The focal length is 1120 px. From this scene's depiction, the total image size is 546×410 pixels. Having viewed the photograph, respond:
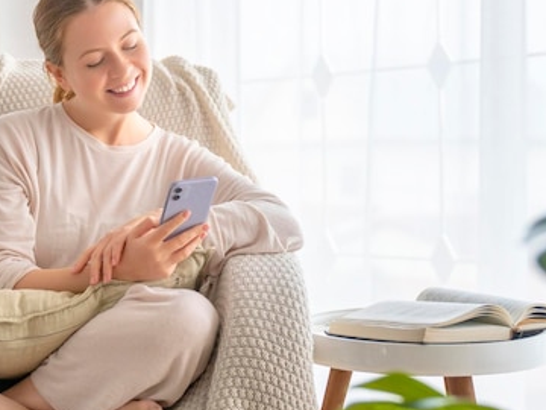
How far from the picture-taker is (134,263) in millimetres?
1555

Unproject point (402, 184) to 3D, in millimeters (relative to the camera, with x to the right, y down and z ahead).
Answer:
(283, -45, 2468)

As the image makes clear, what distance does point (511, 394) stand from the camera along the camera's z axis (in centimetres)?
228

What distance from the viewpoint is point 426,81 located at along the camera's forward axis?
2413mm

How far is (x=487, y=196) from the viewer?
2.28m

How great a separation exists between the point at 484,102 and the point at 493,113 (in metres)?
0.03

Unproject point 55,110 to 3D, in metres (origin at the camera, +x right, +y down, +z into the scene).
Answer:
(-0.37, -0.16, 1.86)

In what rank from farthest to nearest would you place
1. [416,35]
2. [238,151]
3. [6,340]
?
1. [416,35]
2. [238,151]
3. [6,340]

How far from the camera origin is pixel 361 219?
8.41 feet

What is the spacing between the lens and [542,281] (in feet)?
7.36

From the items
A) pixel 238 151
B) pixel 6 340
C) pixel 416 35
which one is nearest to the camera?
pixel 6 340

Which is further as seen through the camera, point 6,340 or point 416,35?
point 416,35

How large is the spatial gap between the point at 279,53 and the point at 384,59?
354 millimetres

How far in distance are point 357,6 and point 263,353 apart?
50.8 inches

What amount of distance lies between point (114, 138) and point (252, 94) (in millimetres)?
984

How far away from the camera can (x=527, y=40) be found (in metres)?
2.24

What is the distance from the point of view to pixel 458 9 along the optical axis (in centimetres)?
235

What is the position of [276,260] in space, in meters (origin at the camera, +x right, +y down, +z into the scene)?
(0.01, 0.08, 1.62)

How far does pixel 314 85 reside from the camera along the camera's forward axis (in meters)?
2.65

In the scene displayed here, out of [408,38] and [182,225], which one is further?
[408,38]

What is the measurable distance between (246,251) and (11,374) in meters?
0.39

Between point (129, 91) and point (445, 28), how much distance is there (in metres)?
0.87

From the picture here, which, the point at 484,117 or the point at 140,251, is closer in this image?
the point at 140,251
